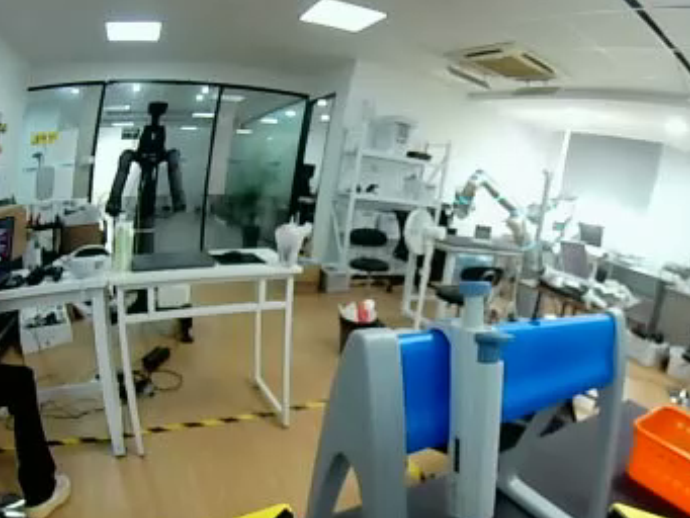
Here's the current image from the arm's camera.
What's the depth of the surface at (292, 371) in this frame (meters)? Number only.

2.496

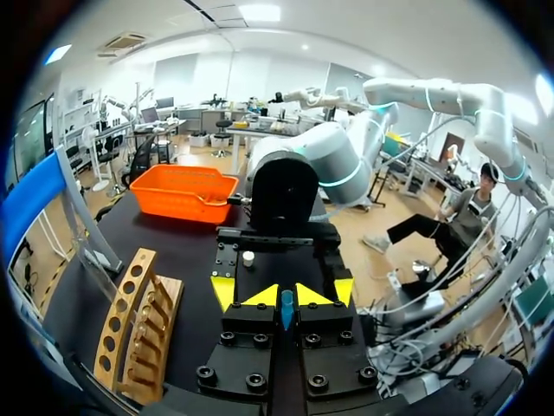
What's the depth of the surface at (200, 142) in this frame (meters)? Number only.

3.141

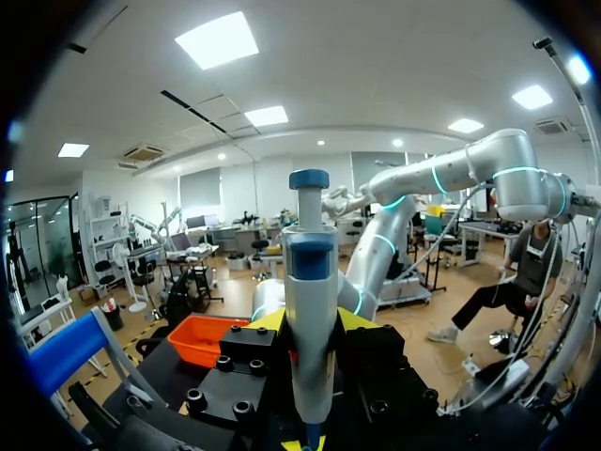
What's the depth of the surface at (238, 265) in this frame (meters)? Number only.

3.626

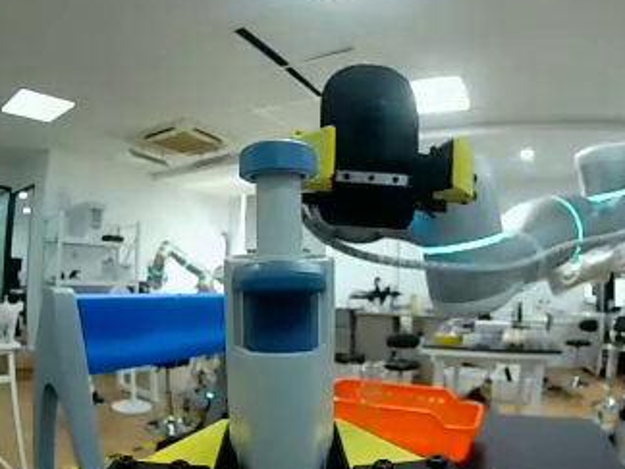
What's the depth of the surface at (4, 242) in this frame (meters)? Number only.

4.631

